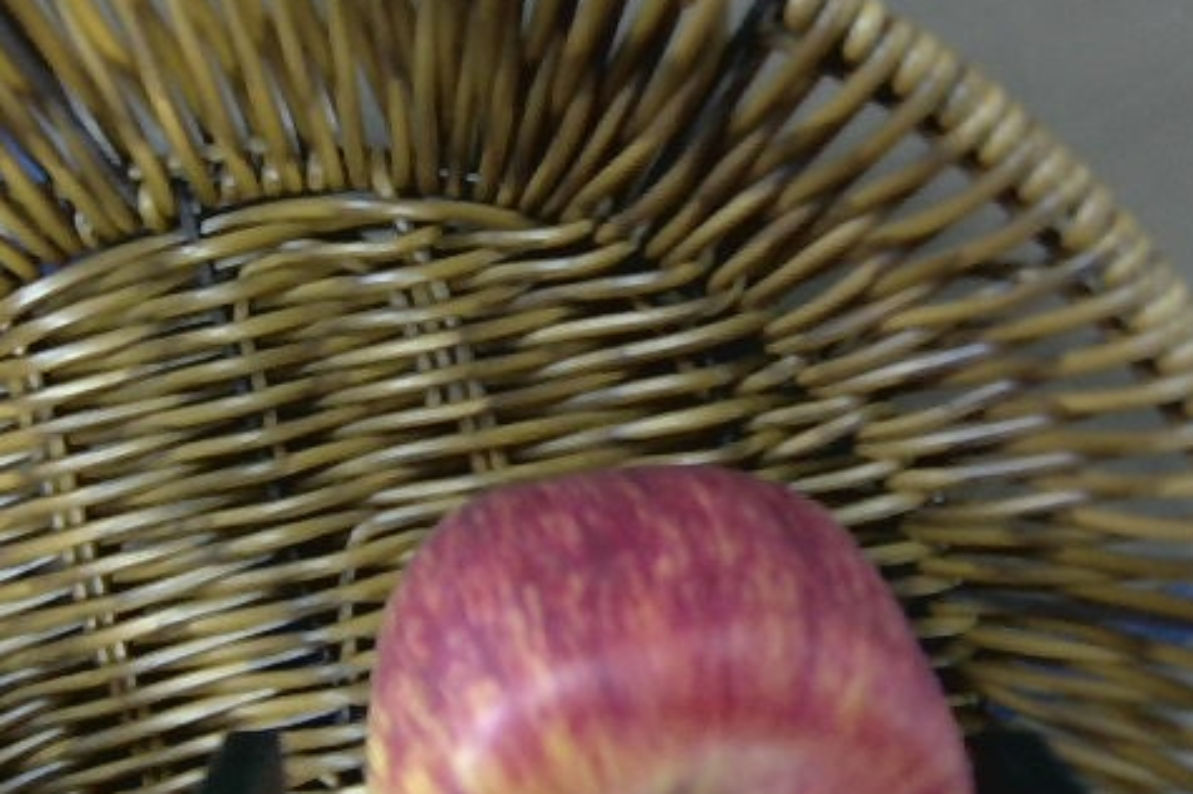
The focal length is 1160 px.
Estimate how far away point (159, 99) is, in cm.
14.5
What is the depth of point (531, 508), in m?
0.119
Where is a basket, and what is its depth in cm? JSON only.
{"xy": [187, 219], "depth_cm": 15.8}
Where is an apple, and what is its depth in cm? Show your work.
Pixel: (666, 750)
Endpoints: (370, 726), (955, 726)
Size in the image = 955 − 370 = 585 px
Real size ≈ 5.7 cm
Depth = focal length × real size / size in the image = 1160 × 5.7 / 585 = 11.3 cm
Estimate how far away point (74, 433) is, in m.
0.161
